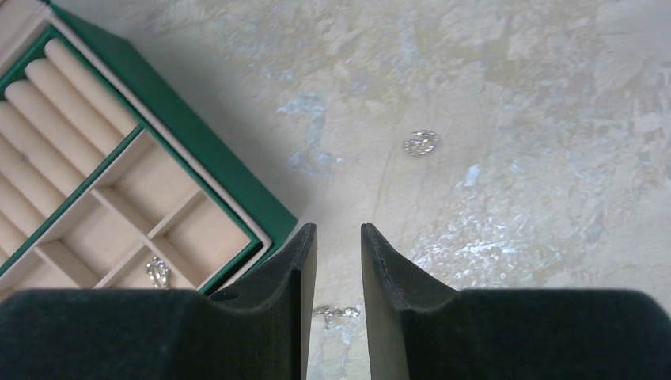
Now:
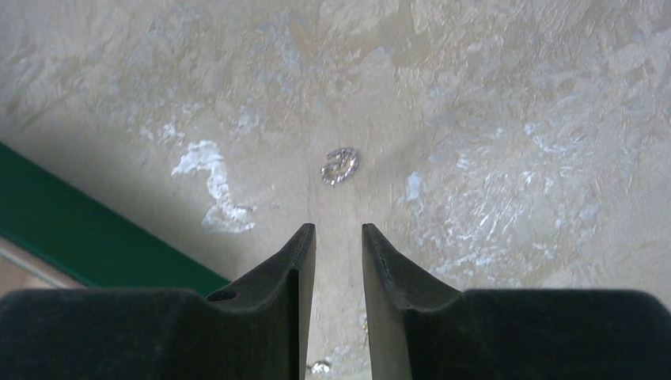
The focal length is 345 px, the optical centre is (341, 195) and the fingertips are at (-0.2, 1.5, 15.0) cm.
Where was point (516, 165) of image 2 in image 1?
[552, 180]
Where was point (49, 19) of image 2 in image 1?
out of view
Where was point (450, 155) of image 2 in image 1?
[506, 159]
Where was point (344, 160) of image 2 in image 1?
[426, 140]
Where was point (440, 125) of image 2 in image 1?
[505, 133]
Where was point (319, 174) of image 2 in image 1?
[401, 146]
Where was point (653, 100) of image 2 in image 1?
[658, 158]
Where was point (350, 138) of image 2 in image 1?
[434, 124]
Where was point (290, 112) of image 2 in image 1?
[393, 90]
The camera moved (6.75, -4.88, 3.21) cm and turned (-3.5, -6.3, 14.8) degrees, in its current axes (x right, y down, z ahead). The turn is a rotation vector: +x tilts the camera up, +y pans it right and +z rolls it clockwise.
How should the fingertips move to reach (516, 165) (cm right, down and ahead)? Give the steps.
Same point in image 1: (552, 180)
Lens distortion: small
Without the rotation = (552, 180) rotated by (3.5, 6.3, -14.8) degrees = (595, 94)
Disparity in x = 595 - 516 = 79 px
Pixels from centre = 595 - 341 = 254 px
Depth = (focal length * move right - pixels from centre * move ahead) / disparity = (345 * 6.75 - 254 * 3.21) / 79 = (2328.75 - 815.34) / 79 = 1513.41 / 79 = 19.2 cm
Right of the camera = (x - centre x) * depth / focal length = (516 - 341) * 19.2 / 345 = 9.7 cm
Down from the camera = (y - centre y) * depth / focal length = (165 - 195) * 19.2 / 345 = -1.7 cm
Offset = (right, down, depth) - fingertips = (9.7, -1.7, 19.2) - (-0.2, 1.5, 15.0) = (9.9, -3.2, 4.2) cm
If I closed now, would that point be between the fingertips? no
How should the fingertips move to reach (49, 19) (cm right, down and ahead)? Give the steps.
Same point in image 1: out of view, so can't triangulate
Estimated depth ~ 19.2 cm
Right of the camera ~ -16.5 cm
Down from the camera ~ -9.9 cm
Offset = (right, down, depth) - fingertips = (-16.5, -9.9, 19.2) - (-0.2, 1.5, 15.0) = (-16.3, -11.4, 4.2) cm
If I closed now, would that point be between the fingertips? no
